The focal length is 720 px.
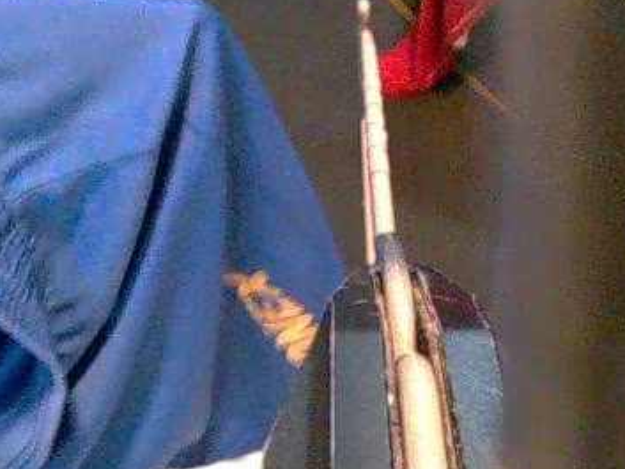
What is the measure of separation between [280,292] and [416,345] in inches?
11.47

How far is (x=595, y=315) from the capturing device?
0.051 meters

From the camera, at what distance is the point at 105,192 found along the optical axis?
0.255 meters

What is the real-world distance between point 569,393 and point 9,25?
0.226m

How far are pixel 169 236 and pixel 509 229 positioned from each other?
24.2cm

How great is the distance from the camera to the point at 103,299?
0.270 metres

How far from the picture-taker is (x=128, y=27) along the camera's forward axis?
25.1cm

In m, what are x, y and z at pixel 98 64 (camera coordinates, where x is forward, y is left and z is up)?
(0.248, 0.074, 0.059)

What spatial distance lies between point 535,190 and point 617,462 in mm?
20

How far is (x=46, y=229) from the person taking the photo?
0.248 meters

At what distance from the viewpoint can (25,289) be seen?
0.808 feet

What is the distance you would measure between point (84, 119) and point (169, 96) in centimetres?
3.0

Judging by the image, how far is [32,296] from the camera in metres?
0.250

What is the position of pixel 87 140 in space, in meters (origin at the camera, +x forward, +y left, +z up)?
(0.248, 0.077, 0.032)

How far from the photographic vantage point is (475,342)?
0.262ft

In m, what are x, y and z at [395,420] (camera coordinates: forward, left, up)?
(0.071, -0.008, -0.018)

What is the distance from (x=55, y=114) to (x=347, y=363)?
19.5cm

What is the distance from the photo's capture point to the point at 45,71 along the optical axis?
237 mm
